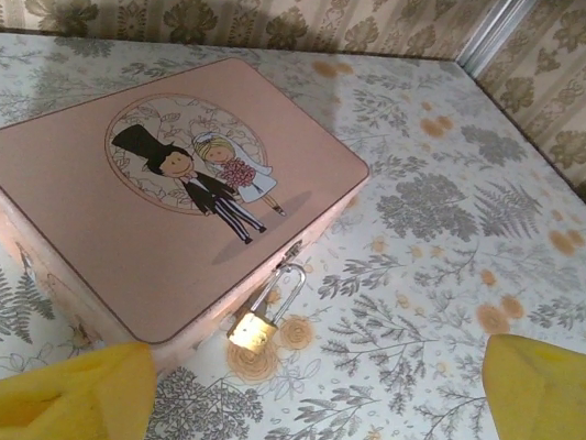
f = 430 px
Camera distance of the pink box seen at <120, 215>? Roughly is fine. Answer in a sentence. From the lens, the pink box seen at <120, 215> is about 267 mm away.
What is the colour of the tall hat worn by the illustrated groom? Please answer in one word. Black
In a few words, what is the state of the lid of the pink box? Shut
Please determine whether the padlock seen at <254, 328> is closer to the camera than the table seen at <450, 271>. Yes.
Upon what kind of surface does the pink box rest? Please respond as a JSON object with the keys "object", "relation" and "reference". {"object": "pink box", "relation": "on", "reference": "floral-patterned table surface"}
